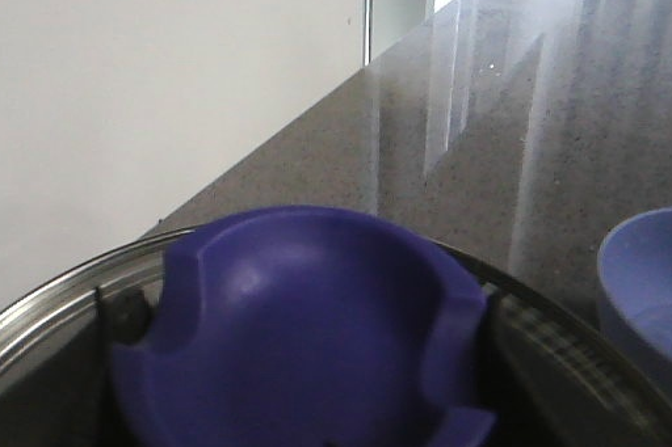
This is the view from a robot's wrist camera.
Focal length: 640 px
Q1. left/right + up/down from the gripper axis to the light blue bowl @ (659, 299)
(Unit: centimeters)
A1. right 20.9; down 13.8

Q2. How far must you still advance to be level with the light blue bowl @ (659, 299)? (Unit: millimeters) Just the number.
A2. 224

